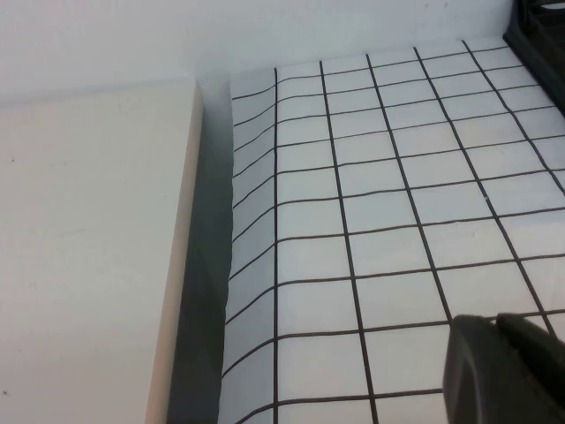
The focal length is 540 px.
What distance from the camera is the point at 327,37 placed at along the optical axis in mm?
620

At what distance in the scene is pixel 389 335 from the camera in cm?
32.5

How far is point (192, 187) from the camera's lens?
1.646 feet

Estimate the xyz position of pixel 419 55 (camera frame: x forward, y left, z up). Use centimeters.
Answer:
(61.1, -15.3, 18.3)

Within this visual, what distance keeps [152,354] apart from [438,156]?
0.280 m

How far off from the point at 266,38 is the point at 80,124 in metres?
0.230

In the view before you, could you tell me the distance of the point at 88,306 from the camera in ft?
1.248

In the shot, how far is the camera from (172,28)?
0.612 metres

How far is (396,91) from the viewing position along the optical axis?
21.85 inches

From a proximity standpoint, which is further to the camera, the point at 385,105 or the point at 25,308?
the point at 385,105

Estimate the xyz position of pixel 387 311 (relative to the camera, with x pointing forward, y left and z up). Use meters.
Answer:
(0.340, -0.065, -0.060)

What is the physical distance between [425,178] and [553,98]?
0.164 m

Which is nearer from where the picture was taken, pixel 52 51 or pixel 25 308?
pixel 25 308

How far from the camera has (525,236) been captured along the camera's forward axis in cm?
37.2

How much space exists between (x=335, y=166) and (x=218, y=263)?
0.414m

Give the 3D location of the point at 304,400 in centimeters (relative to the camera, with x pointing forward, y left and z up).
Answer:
(30.1, -1.1, -10.2)

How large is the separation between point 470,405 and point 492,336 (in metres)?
0.013

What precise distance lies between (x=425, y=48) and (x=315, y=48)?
4.97 inches

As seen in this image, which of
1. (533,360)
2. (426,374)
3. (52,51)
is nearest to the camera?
(533,360)

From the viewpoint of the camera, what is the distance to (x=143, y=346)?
34.6cm

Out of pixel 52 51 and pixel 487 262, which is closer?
pixel 487 262

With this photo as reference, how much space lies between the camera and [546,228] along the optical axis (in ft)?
1.229

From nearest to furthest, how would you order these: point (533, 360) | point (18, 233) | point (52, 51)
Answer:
point (533, 360)
point (18, 233)
point (52, 51)
